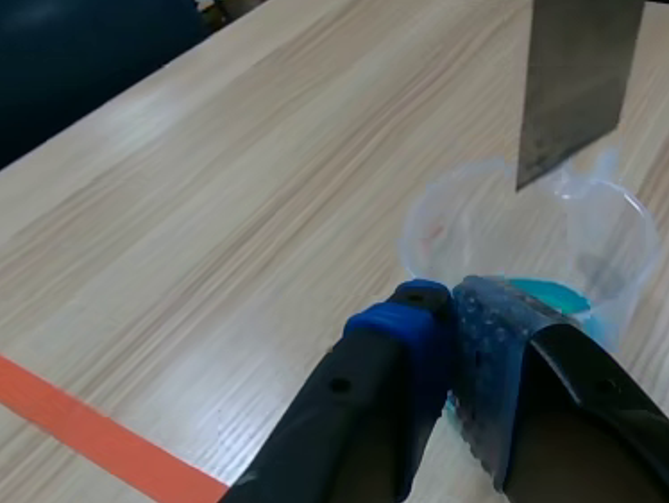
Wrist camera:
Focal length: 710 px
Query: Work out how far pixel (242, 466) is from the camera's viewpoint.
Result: About 12 in from the camera.
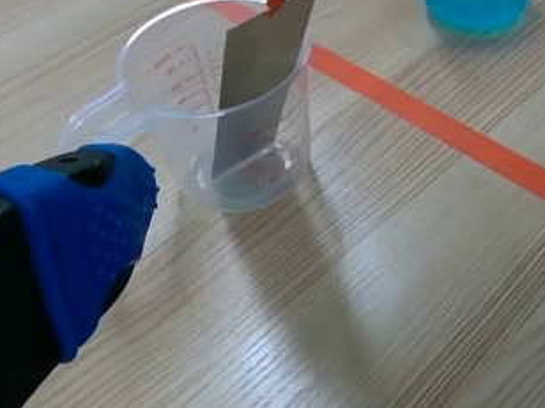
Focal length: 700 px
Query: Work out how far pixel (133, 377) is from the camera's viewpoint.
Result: About 13 in from the camera.
